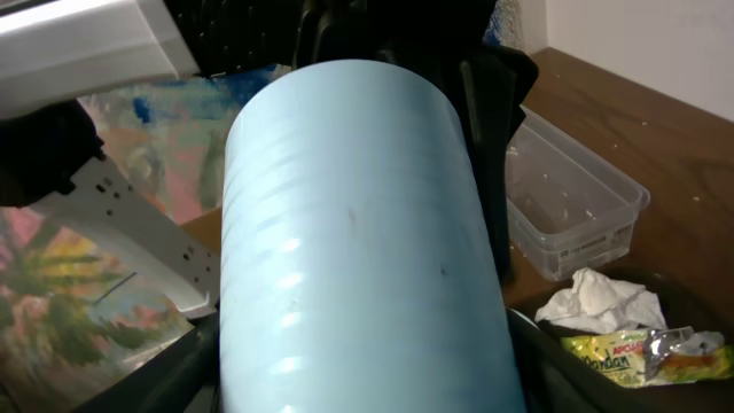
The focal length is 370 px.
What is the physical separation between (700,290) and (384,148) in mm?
497

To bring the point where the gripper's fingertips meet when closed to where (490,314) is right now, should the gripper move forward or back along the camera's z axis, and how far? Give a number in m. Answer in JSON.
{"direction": "back", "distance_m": 0.019}

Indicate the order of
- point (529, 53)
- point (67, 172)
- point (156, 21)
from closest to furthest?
point (156, 21)
point (67, 172)
point (529, 53)

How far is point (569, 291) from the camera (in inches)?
17.03

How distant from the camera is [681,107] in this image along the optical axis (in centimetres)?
61.2

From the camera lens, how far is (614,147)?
60.3 cm

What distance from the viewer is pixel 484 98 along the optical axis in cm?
12.7

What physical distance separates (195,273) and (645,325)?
49.4cm

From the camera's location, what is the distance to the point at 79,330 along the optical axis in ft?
4.018

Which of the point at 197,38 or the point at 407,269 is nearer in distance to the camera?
the point at 407,269

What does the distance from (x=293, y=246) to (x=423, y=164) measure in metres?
0.034

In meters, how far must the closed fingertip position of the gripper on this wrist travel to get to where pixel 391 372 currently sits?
0.037

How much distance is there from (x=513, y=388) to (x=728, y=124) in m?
0.722

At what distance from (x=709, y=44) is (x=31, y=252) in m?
1.545

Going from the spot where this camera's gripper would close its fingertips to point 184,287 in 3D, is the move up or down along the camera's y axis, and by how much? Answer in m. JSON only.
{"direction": "down", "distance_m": 0.056}

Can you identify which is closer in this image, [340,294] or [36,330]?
[340,294]

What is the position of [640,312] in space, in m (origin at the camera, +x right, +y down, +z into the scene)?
(0.295, 0.115, 0.393)

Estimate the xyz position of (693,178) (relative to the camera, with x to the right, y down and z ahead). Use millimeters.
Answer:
(453, -36, 506)

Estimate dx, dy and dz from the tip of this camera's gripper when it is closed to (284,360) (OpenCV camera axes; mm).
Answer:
(-13, -8, -30)

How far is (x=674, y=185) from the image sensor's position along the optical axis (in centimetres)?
50.9

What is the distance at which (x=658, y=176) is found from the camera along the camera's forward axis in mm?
529

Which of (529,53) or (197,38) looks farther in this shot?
(529,53)

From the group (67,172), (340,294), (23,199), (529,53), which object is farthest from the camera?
(529,53)

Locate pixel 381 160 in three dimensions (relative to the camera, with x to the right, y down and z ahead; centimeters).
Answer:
(0.4, -0.9, 8.0)

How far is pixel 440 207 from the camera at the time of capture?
0.263 ft

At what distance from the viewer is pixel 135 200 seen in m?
0.389

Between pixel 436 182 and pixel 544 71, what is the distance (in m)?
0.919
